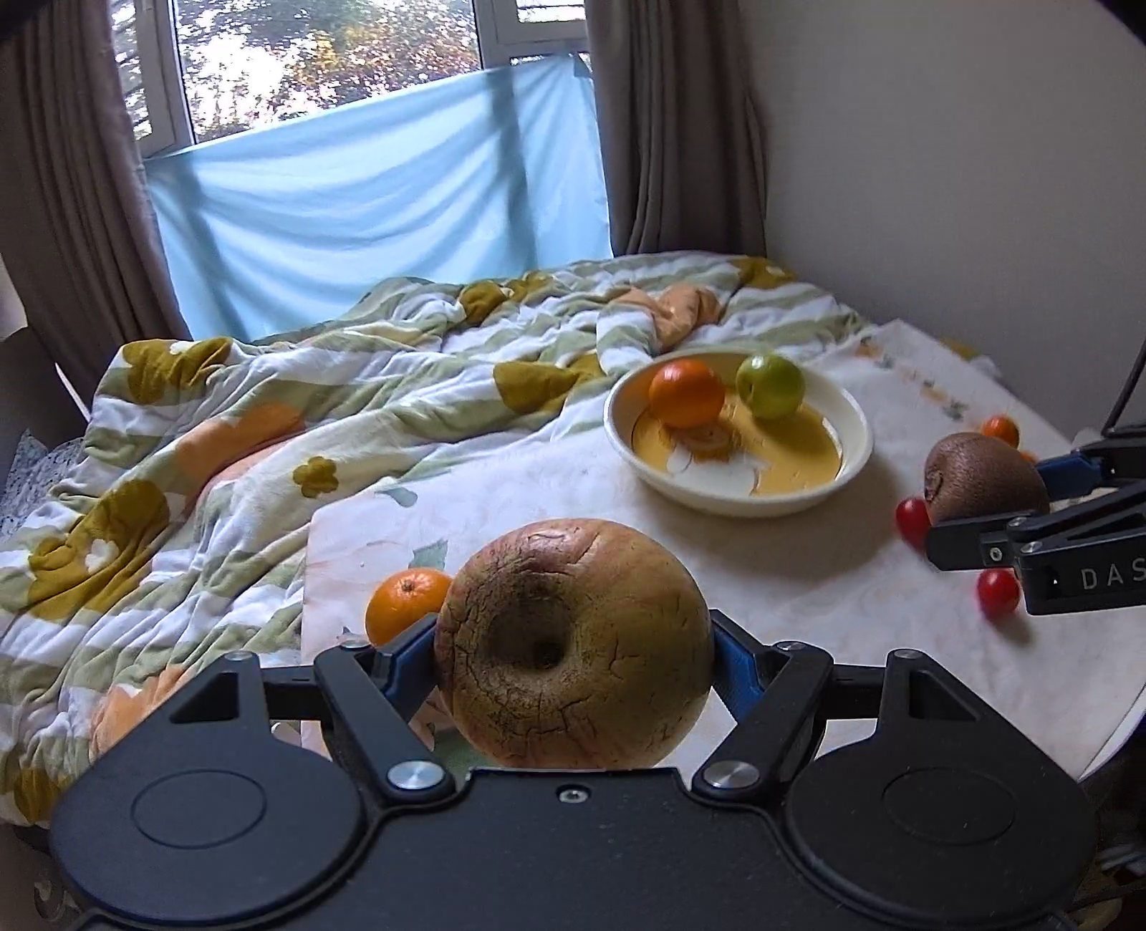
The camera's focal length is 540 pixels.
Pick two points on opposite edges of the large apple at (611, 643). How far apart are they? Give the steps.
Real size ≈ 6.3 cm
Endpoints: (435, 642), (713, 645)
Apparent size = √((713 - 435)² + (645 - 642)²) = 278 px
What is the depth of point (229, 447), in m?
0.718
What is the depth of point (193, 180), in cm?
96.3
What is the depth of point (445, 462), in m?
0.704
